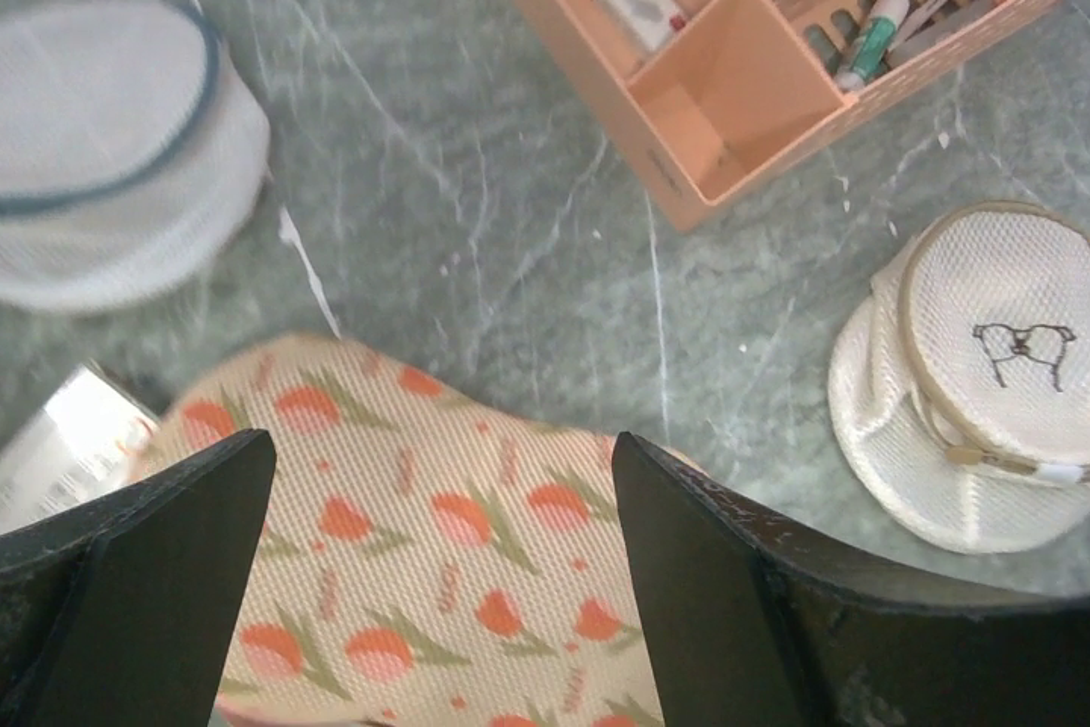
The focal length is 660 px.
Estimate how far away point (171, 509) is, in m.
0.100
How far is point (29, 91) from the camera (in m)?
0.342
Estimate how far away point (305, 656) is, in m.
0.283
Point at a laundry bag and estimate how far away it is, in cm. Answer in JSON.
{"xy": [971, 362], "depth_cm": 36.0}
